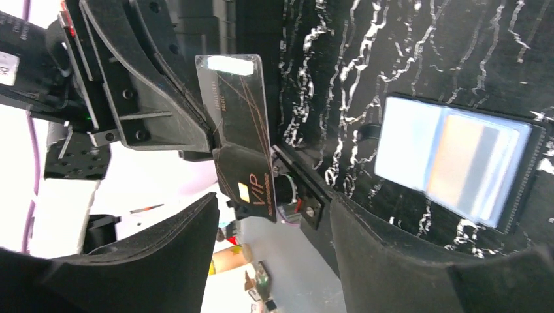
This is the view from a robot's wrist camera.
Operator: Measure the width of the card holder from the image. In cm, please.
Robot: Roughly 9.7 cm.
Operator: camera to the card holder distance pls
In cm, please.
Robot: Maybe 26.5 cm.
